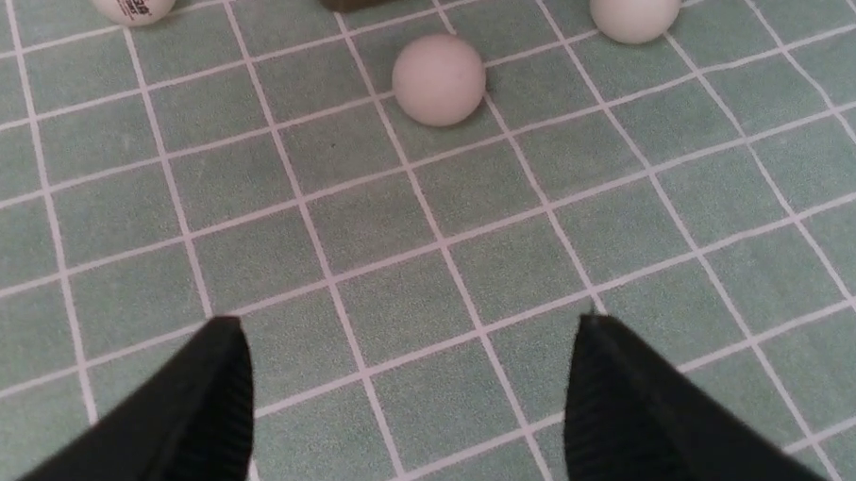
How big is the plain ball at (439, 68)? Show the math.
True size ~ 3.9 cm
Endpoints: (439, 34), (439, 126)
Size in pixels = 126 - 34 = 92 px
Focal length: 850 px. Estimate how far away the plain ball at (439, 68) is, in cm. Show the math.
Distance from the camera = focal length * true size / size in pixels = 850 * 3.9 / 92 = 36.0 cm
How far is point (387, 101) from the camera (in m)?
0.382
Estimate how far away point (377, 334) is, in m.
0.324
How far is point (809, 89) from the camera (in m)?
0.393
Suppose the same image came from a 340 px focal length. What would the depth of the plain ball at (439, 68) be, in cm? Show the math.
Distance from the camera = focal length * true size / size in pixels = 340 * 3.9 / 92 = 14.4 cm
